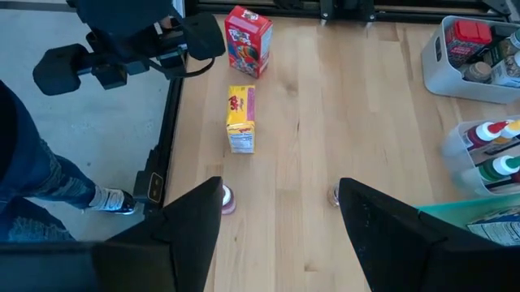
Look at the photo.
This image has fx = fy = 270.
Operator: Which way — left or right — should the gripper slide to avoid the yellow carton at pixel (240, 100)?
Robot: Right
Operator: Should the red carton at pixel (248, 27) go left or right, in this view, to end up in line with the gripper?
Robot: Right
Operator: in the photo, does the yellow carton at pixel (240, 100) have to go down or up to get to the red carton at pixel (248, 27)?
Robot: Up
